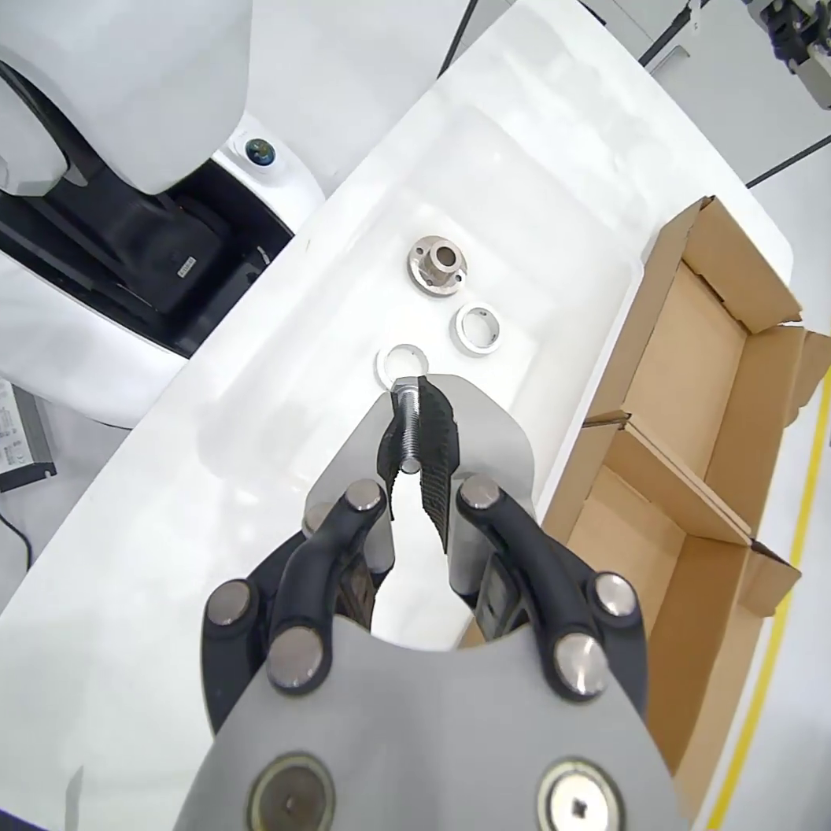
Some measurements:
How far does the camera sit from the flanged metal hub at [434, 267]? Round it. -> 32 cm
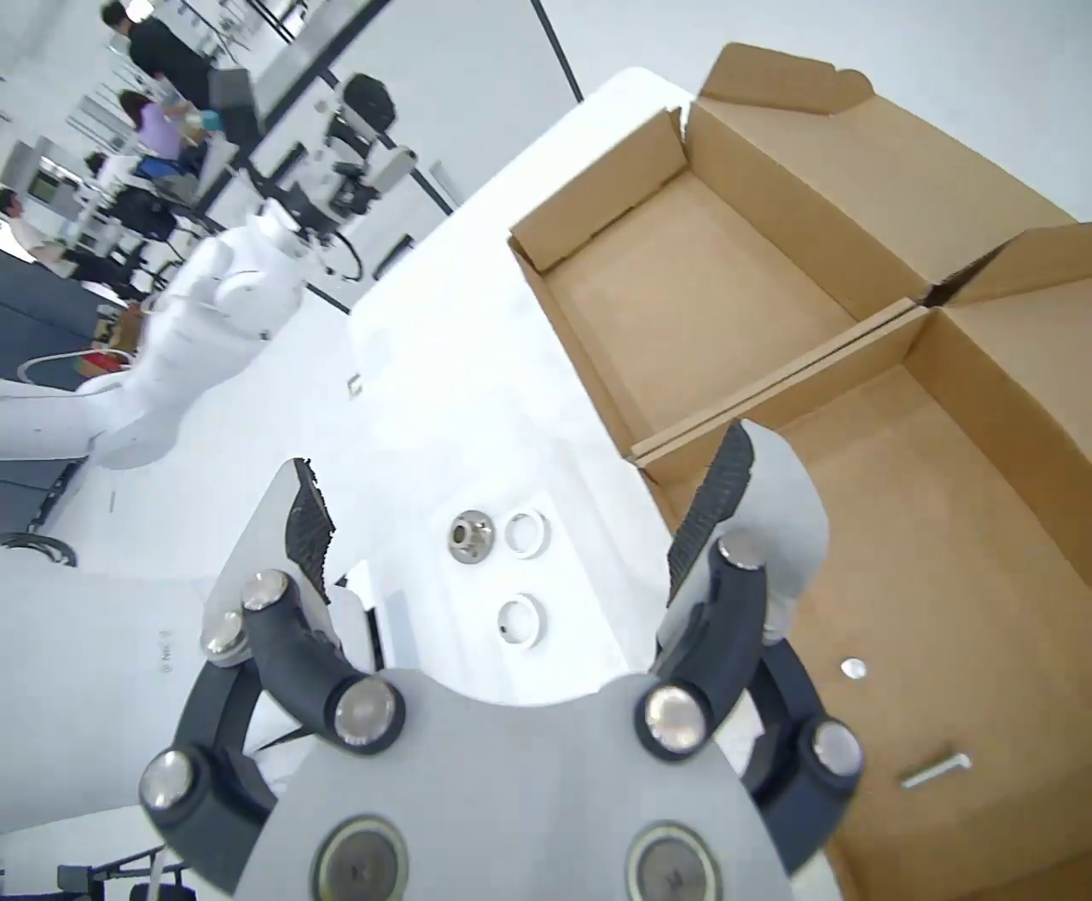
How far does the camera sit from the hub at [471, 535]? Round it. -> 42 cm
